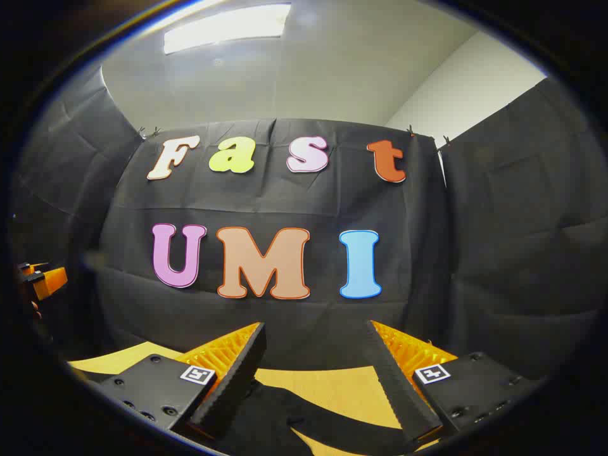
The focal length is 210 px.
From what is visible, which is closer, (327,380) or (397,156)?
(327,380)

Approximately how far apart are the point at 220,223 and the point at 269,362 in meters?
0.693

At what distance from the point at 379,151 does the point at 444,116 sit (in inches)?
50.11

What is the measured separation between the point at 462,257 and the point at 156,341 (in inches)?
63.18

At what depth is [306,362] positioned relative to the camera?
0.668 m

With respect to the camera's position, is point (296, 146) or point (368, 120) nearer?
point (296, 146)

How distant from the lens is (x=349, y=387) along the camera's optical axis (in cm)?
50.3

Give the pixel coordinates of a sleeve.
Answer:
[354,427]

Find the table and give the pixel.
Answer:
[336,383]

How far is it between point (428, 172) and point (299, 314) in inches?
44.61

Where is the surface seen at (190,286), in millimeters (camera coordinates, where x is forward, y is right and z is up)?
(737, -469, -260)

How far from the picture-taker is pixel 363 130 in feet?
3.865

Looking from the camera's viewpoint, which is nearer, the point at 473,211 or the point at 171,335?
the point at 171,335

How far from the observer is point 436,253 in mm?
897

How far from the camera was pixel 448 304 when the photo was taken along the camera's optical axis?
0.850 m

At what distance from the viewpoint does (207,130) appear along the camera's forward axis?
1.169m

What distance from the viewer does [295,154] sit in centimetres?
105.3

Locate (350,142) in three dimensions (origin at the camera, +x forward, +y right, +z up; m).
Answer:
(1.117, 0.266, 0.574)

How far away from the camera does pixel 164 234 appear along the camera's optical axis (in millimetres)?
808
